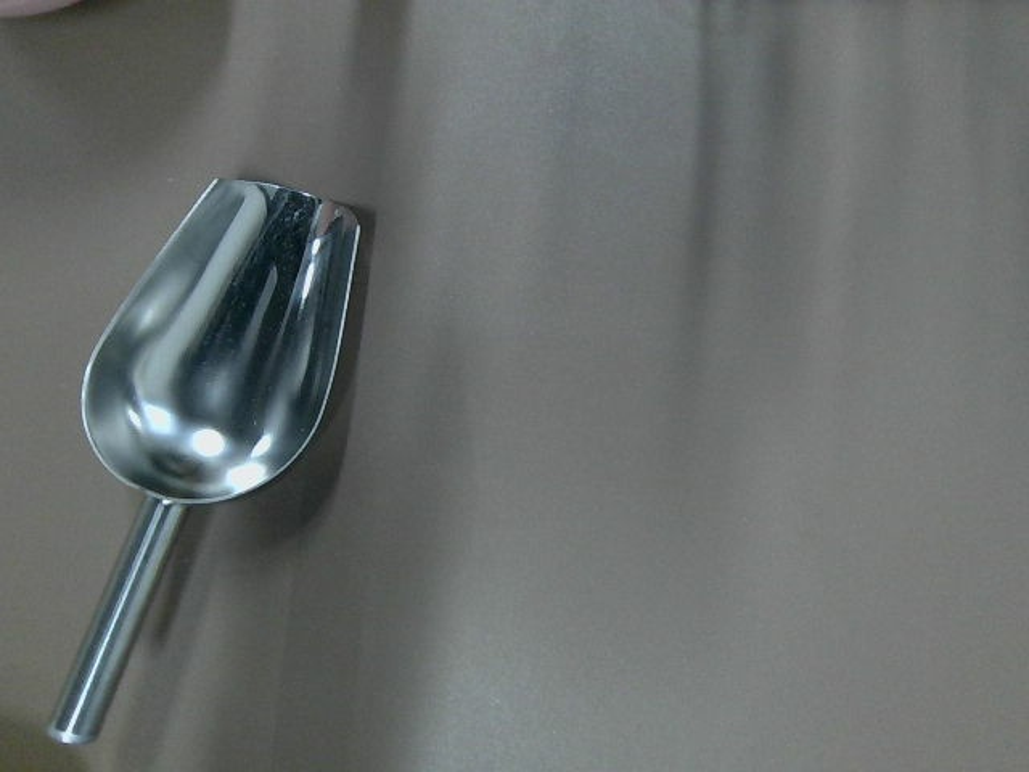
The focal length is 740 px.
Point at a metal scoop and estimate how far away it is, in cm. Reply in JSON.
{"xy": [217, 356], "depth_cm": 30.7}
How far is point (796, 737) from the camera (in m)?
0.324
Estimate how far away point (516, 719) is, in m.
0.327
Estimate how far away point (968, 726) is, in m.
0.324
